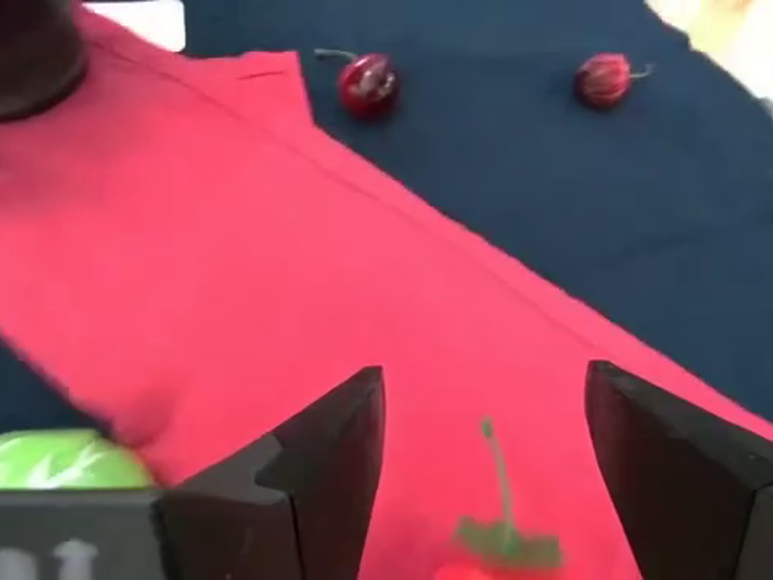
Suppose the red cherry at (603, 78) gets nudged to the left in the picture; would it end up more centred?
Yes.
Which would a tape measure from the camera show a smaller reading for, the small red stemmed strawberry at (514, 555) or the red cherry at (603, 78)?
The small red stemmed strawberry.
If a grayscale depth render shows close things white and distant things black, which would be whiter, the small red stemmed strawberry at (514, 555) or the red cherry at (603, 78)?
The small red stemmed strawberry.
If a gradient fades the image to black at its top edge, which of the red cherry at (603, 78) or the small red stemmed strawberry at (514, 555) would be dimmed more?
The red cherry.
